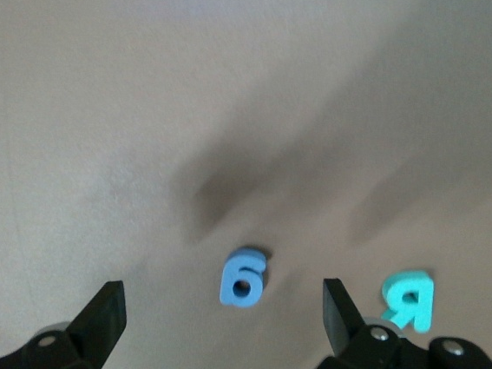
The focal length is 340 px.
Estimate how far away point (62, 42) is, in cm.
16.8
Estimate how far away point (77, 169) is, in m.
0.18
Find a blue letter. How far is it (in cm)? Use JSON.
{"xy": [241, 288], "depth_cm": 19.4}
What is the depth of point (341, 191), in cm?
18.0
